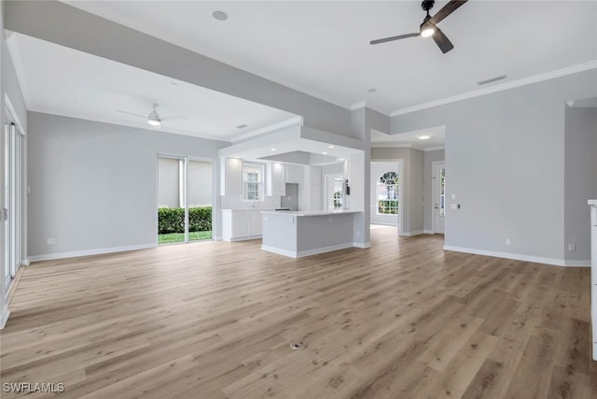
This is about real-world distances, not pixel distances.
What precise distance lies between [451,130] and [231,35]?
4.78m

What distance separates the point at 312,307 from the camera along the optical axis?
288 cm

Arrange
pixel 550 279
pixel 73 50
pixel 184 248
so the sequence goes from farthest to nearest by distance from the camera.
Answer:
pixel 184 248, pixel 550 279, pixel 73 50

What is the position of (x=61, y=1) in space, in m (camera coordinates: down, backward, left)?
(-2.12, -2.86, 2.54)

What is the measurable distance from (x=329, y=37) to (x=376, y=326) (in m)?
3.51

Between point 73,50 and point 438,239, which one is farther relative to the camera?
point 438,239

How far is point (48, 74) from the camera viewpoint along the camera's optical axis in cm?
367

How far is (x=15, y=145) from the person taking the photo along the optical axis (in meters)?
4.20

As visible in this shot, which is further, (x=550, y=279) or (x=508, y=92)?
(x=508, y=92)

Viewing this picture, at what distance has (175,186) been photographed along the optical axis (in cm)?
739

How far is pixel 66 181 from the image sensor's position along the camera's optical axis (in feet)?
17.5

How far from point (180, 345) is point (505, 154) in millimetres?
6053

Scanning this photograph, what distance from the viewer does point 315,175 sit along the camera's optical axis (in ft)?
32.9

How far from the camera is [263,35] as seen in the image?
3.50m

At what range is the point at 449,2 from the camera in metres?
2.69

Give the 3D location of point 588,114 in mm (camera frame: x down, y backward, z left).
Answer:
(-1456, -4582, -4969)

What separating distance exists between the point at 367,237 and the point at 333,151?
2.16 meters

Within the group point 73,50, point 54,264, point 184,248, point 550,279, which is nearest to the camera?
point 73,50

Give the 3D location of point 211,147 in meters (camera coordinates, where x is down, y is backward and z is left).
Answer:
(-1.47, -7.51, 2.45)

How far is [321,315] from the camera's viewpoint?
270cm

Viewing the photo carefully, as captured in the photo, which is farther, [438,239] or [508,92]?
[438,239]

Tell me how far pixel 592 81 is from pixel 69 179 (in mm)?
9494

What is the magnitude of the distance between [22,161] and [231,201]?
4.37m
